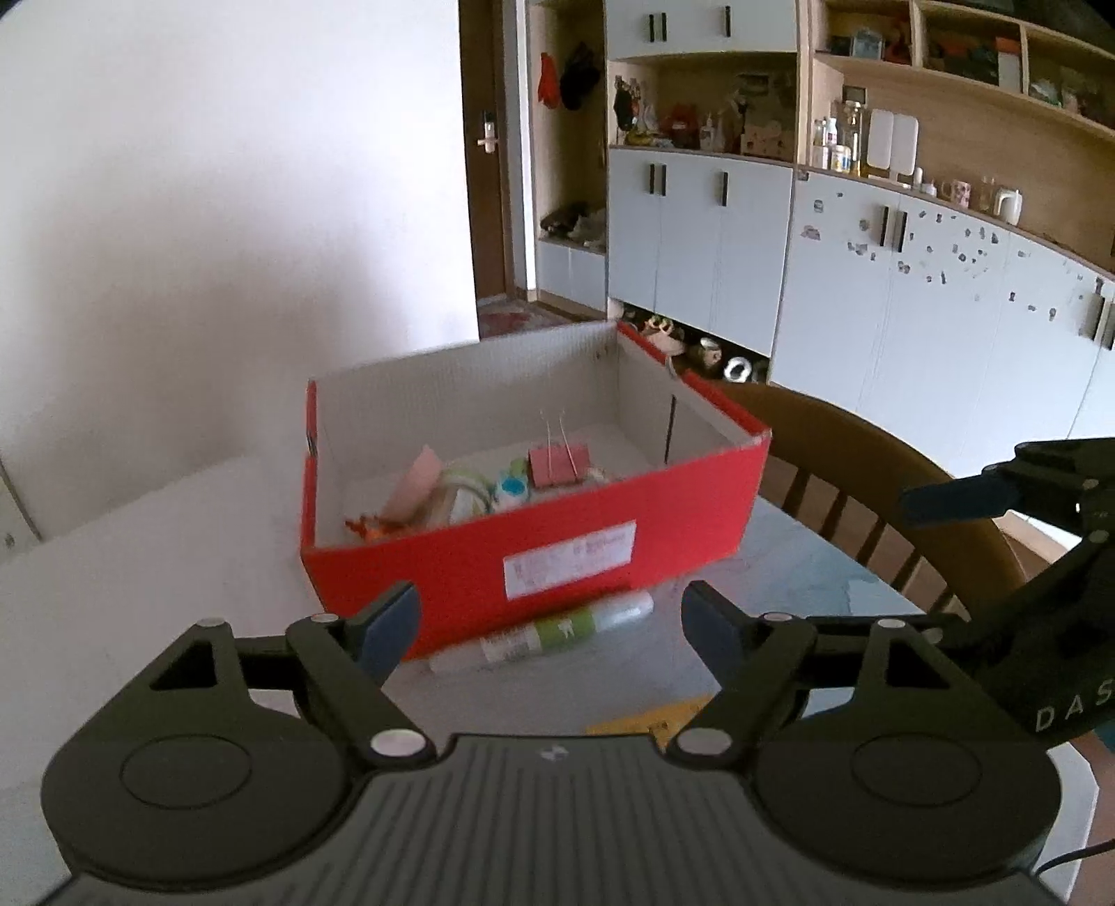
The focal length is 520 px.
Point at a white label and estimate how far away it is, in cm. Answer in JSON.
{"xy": [590, 555], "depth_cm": 28.6}
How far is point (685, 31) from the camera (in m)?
1.461
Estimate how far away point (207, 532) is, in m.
0.379
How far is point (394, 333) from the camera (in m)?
1.175
